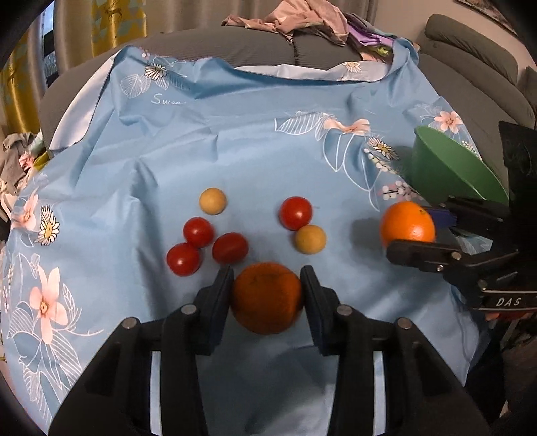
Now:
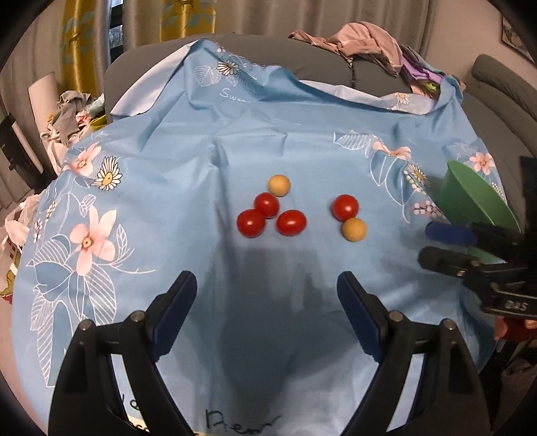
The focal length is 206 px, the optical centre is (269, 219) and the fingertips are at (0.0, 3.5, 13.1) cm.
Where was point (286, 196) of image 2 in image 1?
[223, 213]
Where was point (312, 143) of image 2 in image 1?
[251, 136]
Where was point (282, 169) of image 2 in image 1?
[217, 177]
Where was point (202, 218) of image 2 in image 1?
[130, 264]
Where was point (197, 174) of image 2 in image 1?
[120, 211]
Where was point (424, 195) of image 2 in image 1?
[393, 174]
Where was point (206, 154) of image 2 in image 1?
[127, 184]
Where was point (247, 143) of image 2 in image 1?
[174, 156]
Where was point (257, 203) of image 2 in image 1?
[186, 233]
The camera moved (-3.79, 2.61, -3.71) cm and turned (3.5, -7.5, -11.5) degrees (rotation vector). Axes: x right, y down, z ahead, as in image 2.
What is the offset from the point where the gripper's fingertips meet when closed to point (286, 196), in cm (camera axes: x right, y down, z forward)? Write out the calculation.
Match in image 1: (223, 213)
Lens distortion: small
Corrected for the turn = (223, 213) rotated by (-3.5, 7.5, 11.5) degrees = (251, 219)
Disparity in x = 251 − 286 = -35 px
Pixels from centre = 251 − 269 = -18 px
Depth = (focal length × move right − pixels from centre × move ahead) ÷ disparity = (206 × (-3.79) − (-18) × (-3.71)) ÷ (-35) = (-780.74 − 66.78) ÷ (-35) = -847.52 ÷ (-35) = 24.2 cm
Right of the camera = (x − centre x) × depth ÷ focal length = (286 − 269) × 24.2 ÷ 206 = 2.0 cm
Down from the camera = (y − centre y) × depth ÷ focal length = (196 − 219) × 24.2 ÷ 206 = -2.7 cm
Offset = (right, down, depth) − fingertips = (2.0, -2.7, 24.2) − (0.0, 3.5, 13.1) = (2.0, -6.2, 11.1) cm
Between the fingers? no
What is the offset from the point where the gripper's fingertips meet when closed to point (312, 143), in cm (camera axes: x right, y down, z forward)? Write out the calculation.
Match in image 1: (251, 136)
Lens distortion: too large to triangulate
Depth by eye ≈ 29.9 cm
Right of the camera ≈ 6.6 cm
Down from the camera ≈ -11.9 cm
Offset = (right, down, depth) − fingertips = (6.6, -11.9, 29.9) − (0.0, 3.5, 13.1) = (6.6, -15.4, 16.8) cm
Between the fingers? no
